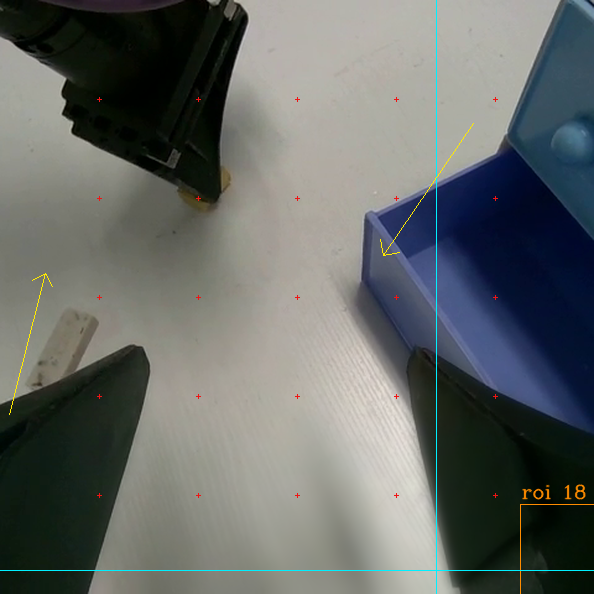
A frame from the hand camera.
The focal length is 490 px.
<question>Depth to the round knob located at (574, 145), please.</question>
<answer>roughly 19.3 cm</answer>
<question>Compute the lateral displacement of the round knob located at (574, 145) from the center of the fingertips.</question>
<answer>right 11.7 cm</answer>
